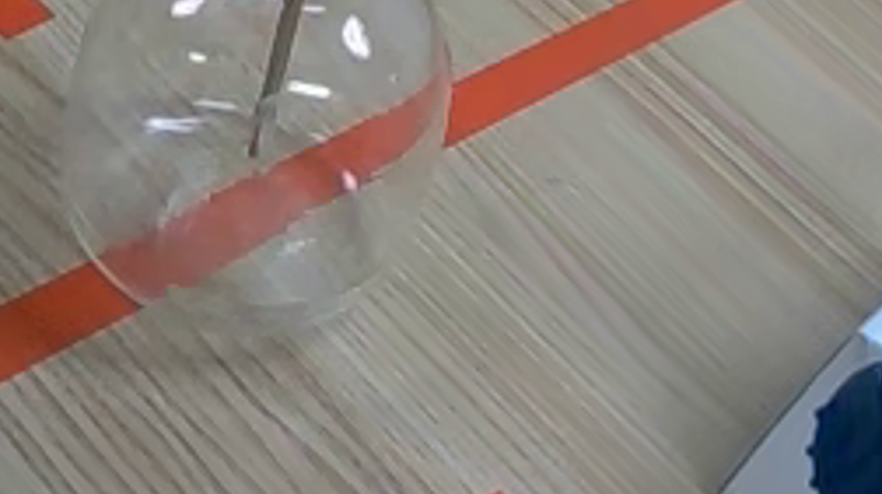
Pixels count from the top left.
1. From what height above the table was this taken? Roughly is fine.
Around 30 cm.
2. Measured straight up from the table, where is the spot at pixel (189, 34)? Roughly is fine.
Around 9 cm.
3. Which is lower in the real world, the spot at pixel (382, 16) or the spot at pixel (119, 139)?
The spot at pixel (119, 139).
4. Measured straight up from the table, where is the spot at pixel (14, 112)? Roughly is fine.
Around 0 cm.
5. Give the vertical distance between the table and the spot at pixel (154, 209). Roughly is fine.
Around 5 cm.
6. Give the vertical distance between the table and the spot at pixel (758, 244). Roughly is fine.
Around 0 cm.
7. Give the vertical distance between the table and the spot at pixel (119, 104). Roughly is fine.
Around 6 cm.
